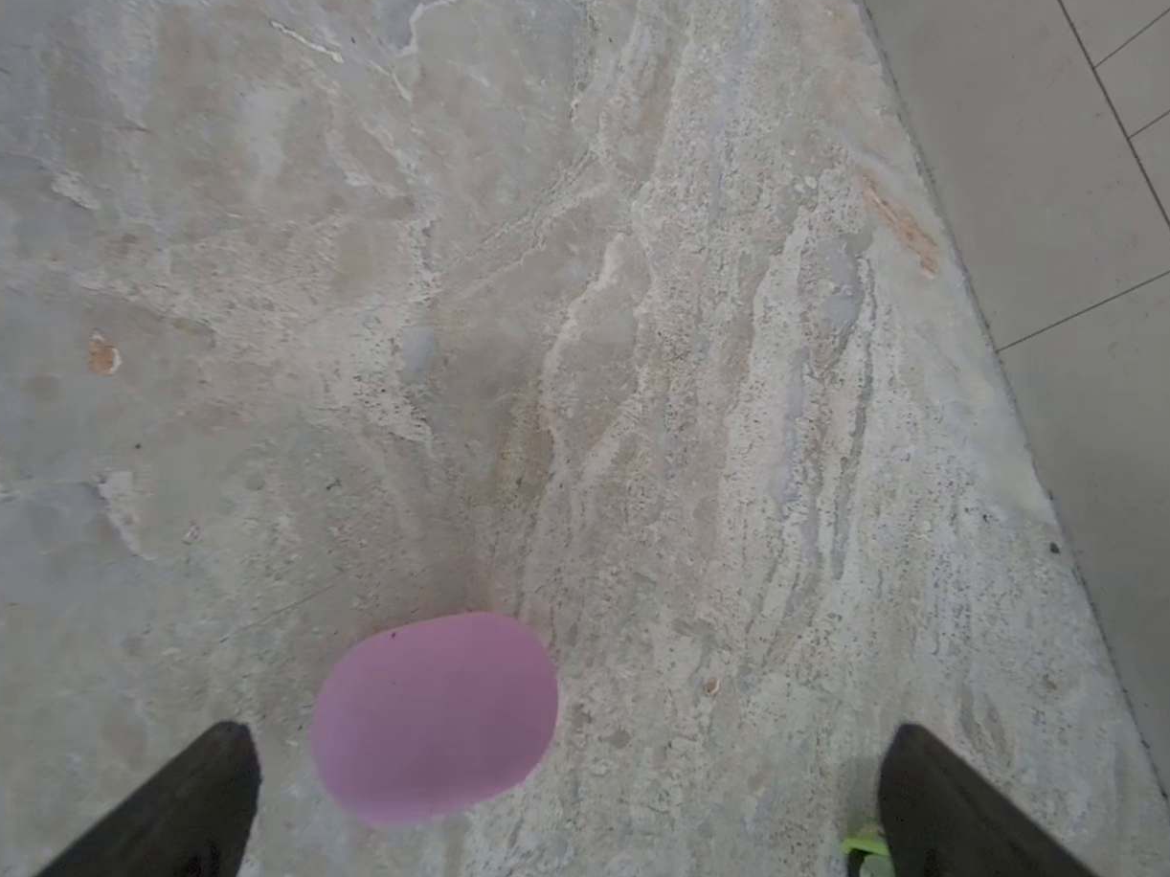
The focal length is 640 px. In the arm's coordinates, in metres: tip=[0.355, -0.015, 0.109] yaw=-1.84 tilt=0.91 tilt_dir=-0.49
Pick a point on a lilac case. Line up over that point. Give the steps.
Lilac case: at (436, 720)
Going straight down, the gripper lands at: (481, 727)
Gap right in the picture ≈ -0.012 m
Gap up in the picture ≈ 0.001 m
Picture right, in the arm's axes = (cos(yaw), sin(yaw)) = (cos(-1.84), sin(-1.84)) = (-0.266, -0.964)
Picture up, in the arm's axes = (-sin(yaw), cos(yaw)) = (0.964, -0.266)
Move = gap right · picture right + gap up · picture up = -0.012 · (-0.266, -0.964) + 0.001 · (0.964, -0.266) = (0.004, 0.011) m
Target = tip + move = (0.355, -0.015) + (0.004, 0.011) = (0.359, -0.004) m
Length of the move = √(0.004² + 0.011²) = 0.012 m
Lined up before moving (within 0.02 m)? 0.012 < 0.02, so yes
